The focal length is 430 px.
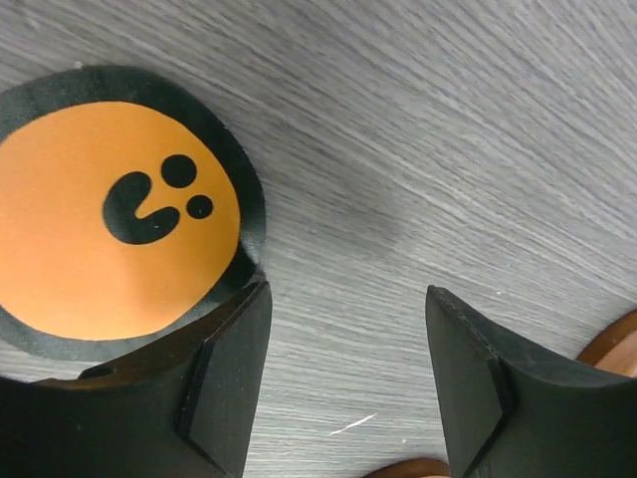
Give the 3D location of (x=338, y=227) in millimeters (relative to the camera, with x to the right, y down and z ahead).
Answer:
(7, -4, 150)

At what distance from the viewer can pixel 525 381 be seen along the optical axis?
62mm

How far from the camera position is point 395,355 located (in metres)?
0.193

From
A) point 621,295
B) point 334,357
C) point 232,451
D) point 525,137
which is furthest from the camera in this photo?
point 621,295

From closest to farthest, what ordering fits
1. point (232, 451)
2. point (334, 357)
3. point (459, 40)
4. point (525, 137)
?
point (232, 451) < point (459, 40) < point (525, 137) < point (334, 357)

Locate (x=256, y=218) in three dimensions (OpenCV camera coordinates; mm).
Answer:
(-19, -6, 137)

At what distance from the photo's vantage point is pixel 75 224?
121 mm

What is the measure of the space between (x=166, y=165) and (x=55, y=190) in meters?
0.028

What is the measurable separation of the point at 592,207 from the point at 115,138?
19.2cm

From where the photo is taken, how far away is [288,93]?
0.403 ft

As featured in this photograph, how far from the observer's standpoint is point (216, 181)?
5.01 inches

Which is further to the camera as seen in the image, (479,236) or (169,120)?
(479,236)

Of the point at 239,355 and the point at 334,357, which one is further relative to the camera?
the point at 334,357

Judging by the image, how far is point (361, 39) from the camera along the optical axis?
0.398ft

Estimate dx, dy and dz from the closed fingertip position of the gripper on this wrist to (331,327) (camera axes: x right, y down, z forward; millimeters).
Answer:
(-4, 17, 23)

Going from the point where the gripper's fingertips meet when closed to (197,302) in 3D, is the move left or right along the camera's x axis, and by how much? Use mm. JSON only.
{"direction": "left", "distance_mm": 49}

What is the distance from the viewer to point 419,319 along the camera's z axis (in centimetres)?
18.6

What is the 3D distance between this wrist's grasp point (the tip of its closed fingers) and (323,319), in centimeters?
2.5

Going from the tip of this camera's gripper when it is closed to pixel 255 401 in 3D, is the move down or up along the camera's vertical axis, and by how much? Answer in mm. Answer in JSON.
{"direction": "down", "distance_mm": 28}

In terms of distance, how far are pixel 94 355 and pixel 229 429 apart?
0.226ft

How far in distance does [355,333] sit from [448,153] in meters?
0.081

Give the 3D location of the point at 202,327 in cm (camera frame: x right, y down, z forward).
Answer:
(-2.7, 2.1, 10.3)

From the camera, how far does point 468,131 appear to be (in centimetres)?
14.7

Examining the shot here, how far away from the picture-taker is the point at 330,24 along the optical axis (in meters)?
0.117

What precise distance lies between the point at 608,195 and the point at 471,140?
88 millimetres

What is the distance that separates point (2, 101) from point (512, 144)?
0.506 ft

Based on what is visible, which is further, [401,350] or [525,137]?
[401,350]
